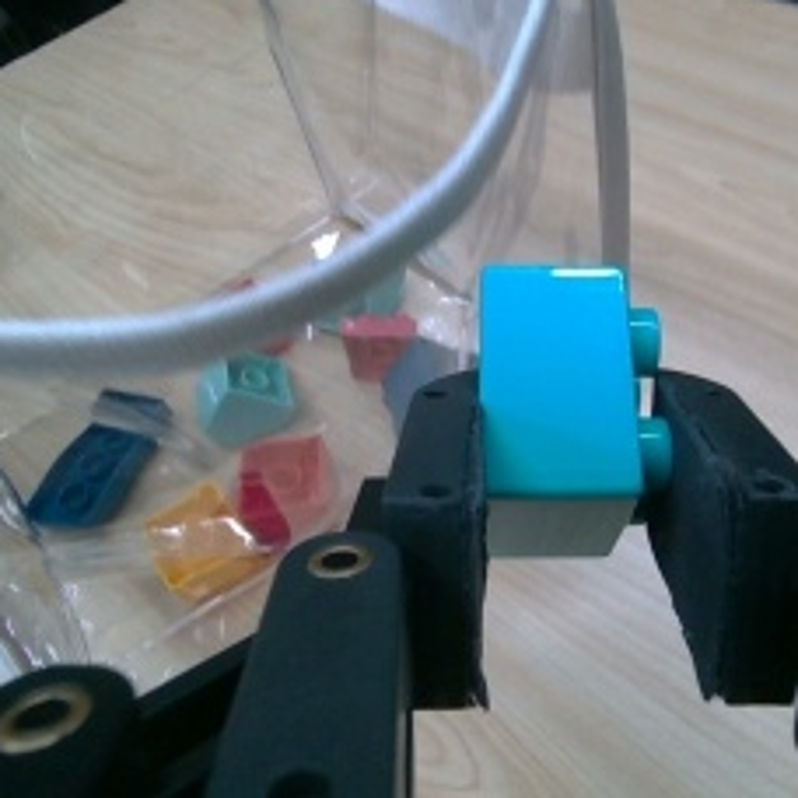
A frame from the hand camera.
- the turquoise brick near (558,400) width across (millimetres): 20
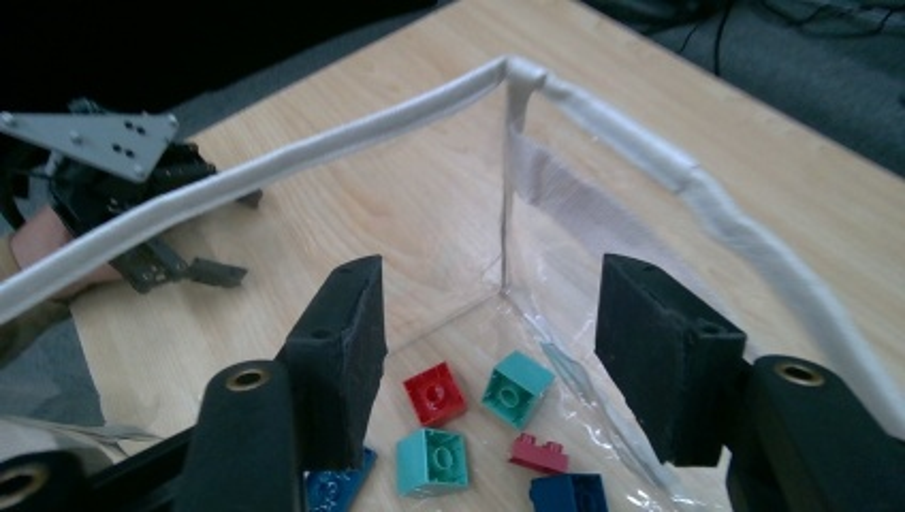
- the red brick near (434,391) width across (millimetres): 30
